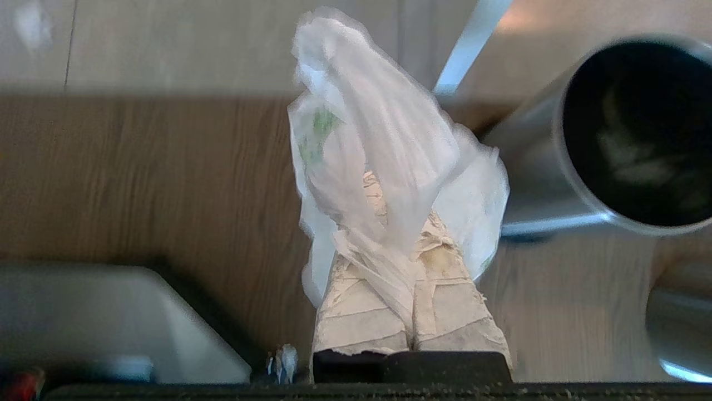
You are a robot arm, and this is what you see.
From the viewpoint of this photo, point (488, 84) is 671 mm away.
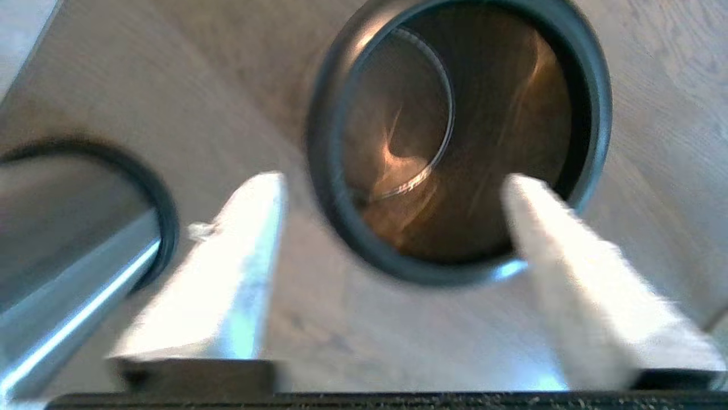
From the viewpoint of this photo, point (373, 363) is 647 mm away.
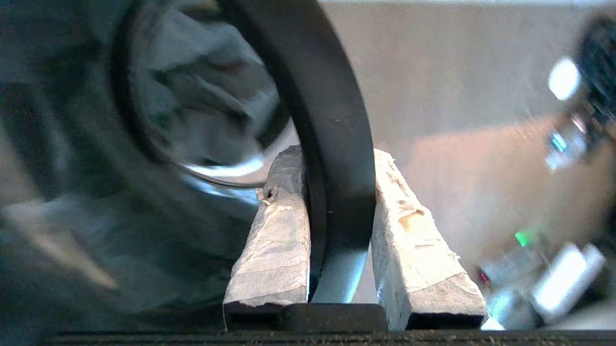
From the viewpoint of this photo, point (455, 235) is 1128 mm away.
